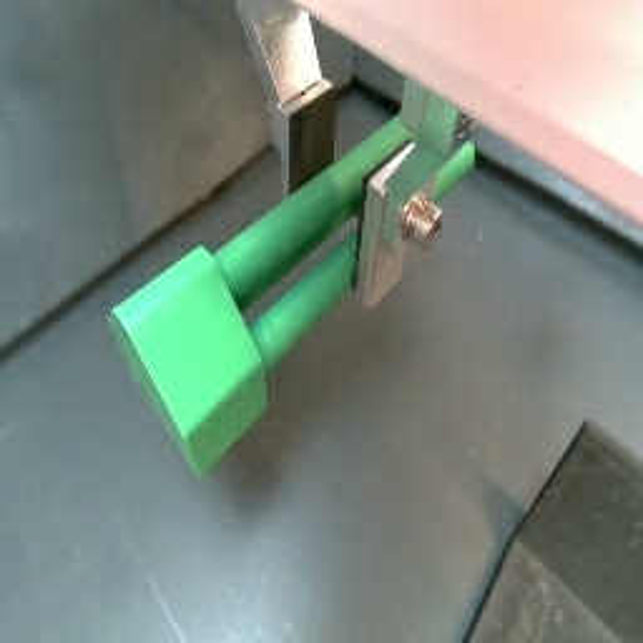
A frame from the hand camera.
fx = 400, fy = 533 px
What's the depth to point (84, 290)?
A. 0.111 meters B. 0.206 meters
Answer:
B. 0.206 meters
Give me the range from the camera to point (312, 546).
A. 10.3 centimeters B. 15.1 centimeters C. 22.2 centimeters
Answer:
B. 15.1 centimeters
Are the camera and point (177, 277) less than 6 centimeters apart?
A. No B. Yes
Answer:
A. No
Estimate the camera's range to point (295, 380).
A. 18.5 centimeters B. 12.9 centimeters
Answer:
A. 18.5 centimeters
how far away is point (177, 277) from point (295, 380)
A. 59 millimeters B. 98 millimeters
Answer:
B. 98 millimeters
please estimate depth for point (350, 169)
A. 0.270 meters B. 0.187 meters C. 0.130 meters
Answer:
C. 0.130 meters
